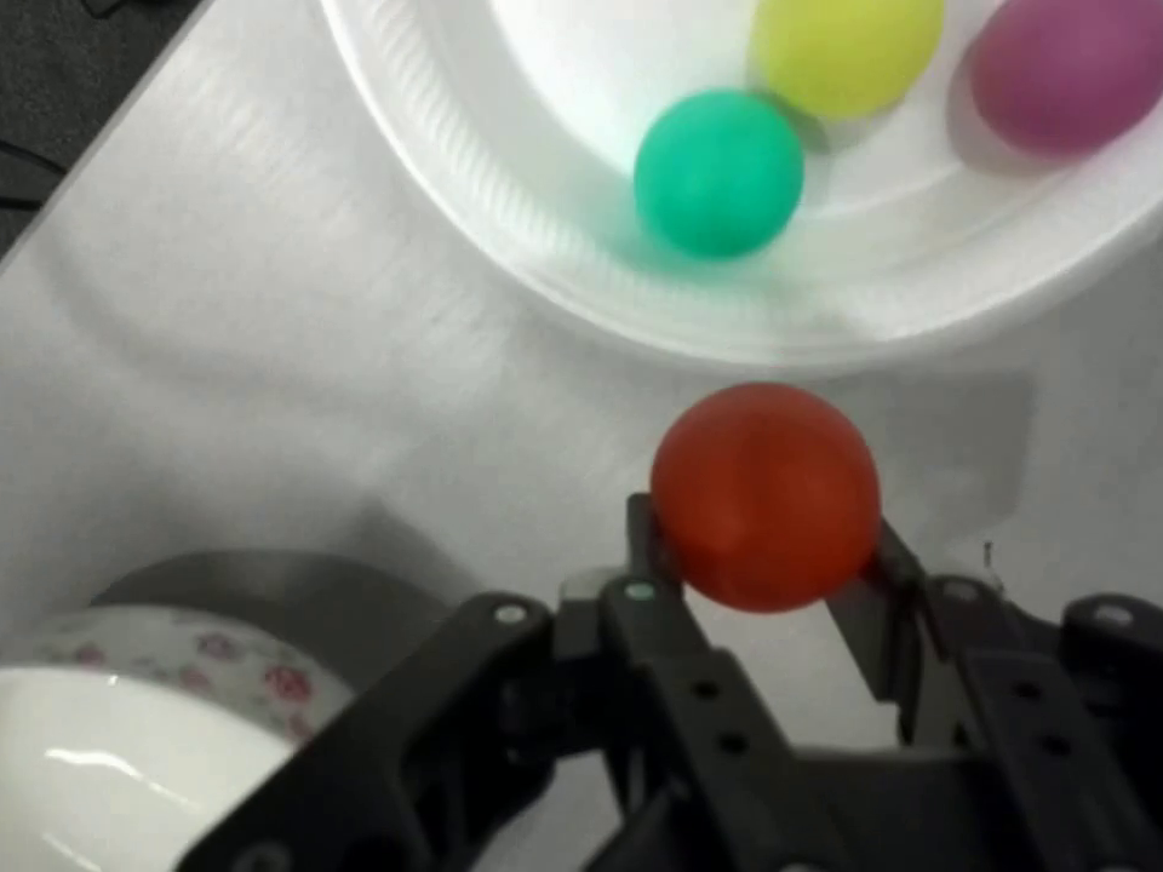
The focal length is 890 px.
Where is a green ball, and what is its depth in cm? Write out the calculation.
Position in the image: (717, 175)
Opposite edges: (632, 174), (803, 174)
Size in pixels = 803 - 632 = 171 px
Real size: about 3.9 cm
Distance = focal length * real size / size in pixels = 890 * 3.9 / 171 = 20.3 cm
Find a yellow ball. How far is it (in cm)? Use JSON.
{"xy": [848, 56], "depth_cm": 18.7}
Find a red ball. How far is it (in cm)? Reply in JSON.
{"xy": [767, 497], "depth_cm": 14.4}
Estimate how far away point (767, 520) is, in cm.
14.3
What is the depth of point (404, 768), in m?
0.092
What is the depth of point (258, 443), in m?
0.278
